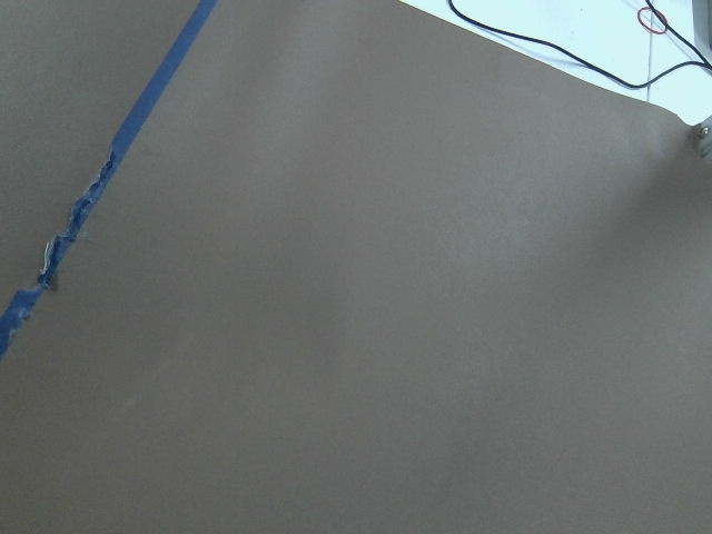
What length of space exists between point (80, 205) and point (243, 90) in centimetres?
11.7

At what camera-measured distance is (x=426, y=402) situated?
0.899ft

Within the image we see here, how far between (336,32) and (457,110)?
9.9 centimetres

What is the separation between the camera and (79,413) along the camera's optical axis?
23.4cm

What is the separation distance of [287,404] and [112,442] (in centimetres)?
8.0

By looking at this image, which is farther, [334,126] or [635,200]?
[635,200]

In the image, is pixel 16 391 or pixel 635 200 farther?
pixel 635 200

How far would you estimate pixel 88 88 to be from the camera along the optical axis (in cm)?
29.5

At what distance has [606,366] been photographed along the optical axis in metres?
0.31

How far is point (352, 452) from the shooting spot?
0.26m

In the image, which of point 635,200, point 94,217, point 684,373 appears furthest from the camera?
point 635,200

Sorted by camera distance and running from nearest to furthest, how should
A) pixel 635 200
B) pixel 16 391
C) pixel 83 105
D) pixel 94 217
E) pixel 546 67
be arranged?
pixel 16 391, pixel 94 217, pixel 83 105, pixel 635 200, pixel 546 67

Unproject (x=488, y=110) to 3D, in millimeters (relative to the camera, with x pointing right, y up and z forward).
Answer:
(92, 111, 361)

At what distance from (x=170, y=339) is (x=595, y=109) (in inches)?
13.32

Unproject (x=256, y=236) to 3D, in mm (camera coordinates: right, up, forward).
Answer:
(-55, 19, 286)

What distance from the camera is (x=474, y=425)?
0.28 m

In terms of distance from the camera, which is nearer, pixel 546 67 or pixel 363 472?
pixel 363 472

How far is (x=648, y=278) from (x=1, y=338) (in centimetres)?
37.1

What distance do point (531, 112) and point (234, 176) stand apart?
217 mm

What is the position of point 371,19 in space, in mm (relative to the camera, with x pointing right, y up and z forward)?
(10, 177, 366)

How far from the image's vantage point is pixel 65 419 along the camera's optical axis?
23.2 centimetres

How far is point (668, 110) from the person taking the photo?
0.40m

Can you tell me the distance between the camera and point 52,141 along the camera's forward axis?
278 mm
